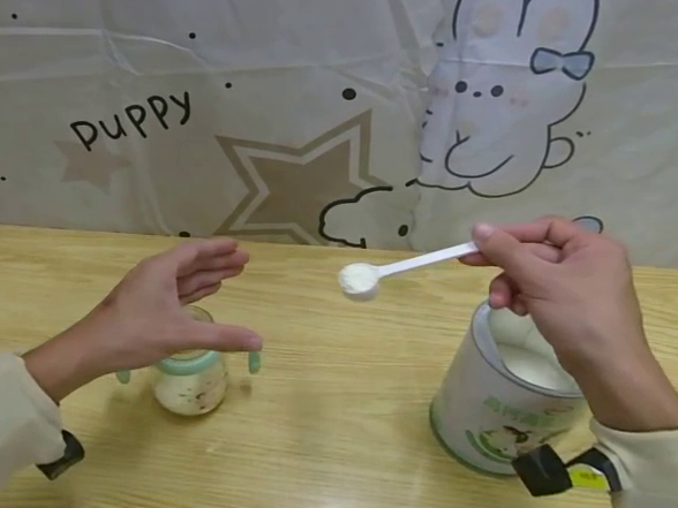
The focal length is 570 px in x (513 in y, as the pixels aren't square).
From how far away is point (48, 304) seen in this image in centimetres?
57.8

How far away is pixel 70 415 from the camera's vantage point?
0.48m

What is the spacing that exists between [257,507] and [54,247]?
1.334 feet

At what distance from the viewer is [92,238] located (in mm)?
666

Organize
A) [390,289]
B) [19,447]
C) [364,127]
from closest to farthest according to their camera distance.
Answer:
[19,447], [364,127], [390,289]

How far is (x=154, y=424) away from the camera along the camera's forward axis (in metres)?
0.49

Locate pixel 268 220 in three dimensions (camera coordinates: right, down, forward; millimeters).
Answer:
(-84, -45, 666)

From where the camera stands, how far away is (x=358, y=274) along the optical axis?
0.39 metres

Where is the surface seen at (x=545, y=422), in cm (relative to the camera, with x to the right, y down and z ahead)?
(14.2, 13.1, 43.5)

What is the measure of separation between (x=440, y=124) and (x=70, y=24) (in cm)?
38.3

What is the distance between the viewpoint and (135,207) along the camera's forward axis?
0.65m

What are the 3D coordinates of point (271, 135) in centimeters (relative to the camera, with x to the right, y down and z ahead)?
(-7.2, -14.1, 59.1)

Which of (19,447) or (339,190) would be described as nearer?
(19,447)

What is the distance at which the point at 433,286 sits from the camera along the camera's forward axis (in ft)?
2.19

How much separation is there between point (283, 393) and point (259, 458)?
2.80 inches

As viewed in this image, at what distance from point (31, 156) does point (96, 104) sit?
11.8 centimetres

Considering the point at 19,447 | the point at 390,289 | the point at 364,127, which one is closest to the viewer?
the point at 19,447

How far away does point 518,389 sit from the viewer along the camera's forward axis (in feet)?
1.37

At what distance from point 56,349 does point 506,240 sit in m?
0.29

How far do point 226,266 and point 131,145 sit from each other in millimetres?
258

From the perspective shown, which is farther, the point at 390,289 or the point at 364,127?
the point at 390,289

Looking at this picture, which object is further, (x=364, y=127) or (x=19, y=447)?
(x=364, y=127)

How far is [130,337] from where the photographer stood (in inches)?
13.30
